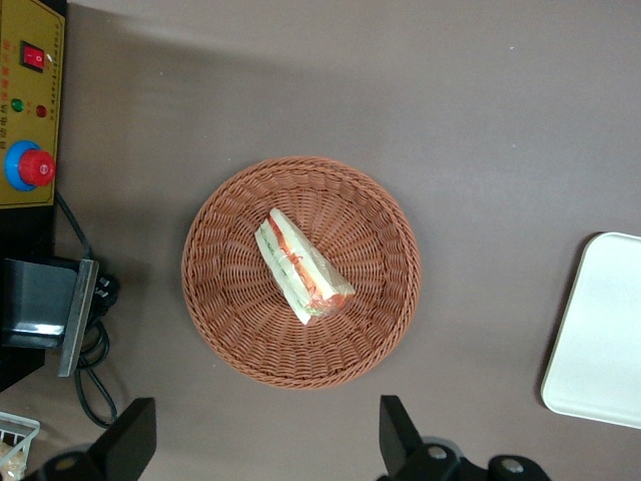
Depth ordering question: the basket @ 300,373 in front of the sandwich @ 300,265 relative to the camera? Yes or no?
no
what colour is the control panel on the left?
The control panel is yellow.
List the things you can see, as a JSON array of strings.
["round woven basket", "wrapped sandwich", "pale tray", "yellow control panel", "red push button", "red rocker switch", "black cable", "metal bracket", "white plastic basket", "black gripper fingers"]
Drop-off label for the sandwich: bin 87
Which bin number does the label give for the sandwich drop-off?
The label says bin 87.
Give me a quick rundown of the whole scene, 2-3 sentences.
A wrapped sandwich sits in a round woven basket on a plain grey surface, with a pale tray at the right edge. On the left there's a yellow control panel with a red push button, plus a metal bracket and a black cable. Two dark gripper fingers show along the bottom edge.
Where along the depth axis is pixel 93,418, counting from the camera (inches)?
22.3 inches
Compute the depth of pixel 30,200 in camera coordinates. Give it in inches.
18.4 inches
